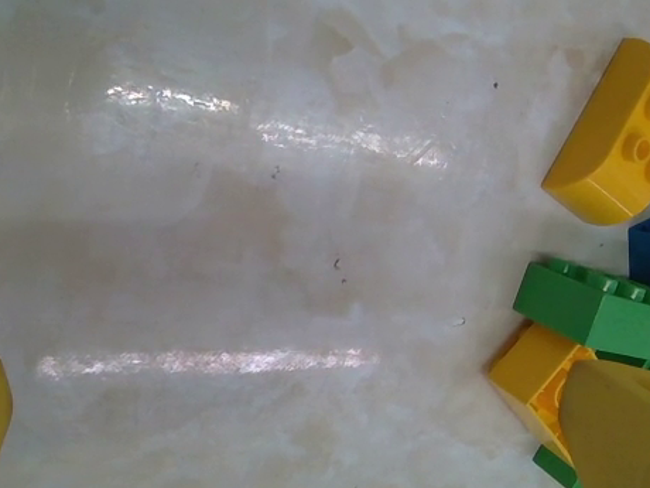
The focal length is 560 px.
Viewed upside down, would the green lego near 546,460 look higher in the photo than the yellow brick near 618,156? Yes
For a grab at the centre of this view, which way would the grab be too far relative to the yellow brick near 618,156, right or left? Left
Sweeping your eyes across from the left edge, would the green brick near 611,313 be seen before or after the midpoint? After
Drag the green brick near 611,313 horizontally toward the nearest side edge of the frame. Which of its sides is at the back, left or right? Left
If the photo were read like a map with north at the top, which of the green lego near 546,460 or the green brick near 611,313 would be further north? The green brick
